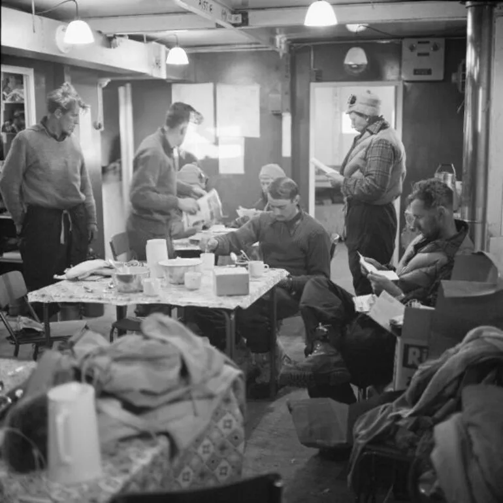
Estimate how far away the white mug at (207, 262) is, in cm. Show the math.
Opposite edges: (207, 252), (207, 270)
Physical span ≈ 10.5 cm
Apparent span = 270 − 252 = 18 px
Focal length ≈ 750 px
Distance = focal length × physical span ÷ apparent span = 750 × 10.5 ÷ 18 = 437.5 cm
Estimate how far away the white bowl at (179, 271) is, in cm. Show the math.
Opposite edges: (161, 269), (201, 261)
Physical span ≈ 22.1 cm
Apparent span = √((201 − 161)² + (269 − 261)²) = 41 px
Distance = focal length × physical span ÷ apparent span = 750 × 22.1 ÷ 41 = 404.3 cm
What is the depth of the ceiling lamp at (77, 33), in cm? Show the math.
Opposite edges: (63, 38), (94, 38)
Physical span ≈ 21.8 cm
Apparent span = 94 − 63 = 31 px
Distance = focal length × physical span ÷ apparent span = 750 × 21.8 ÷ 31 = 527.4 cm
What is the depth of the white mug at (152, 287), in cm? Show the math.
Opposite edges: (151, 277), (151, 296)
Physical span ≈ 9.9 cm
Apparent span = 296 − 277 = 19 px
Distance = focal length × physical span ÷ apparent span = 750 × 9.9 ÷ 19 = 390.8 cm
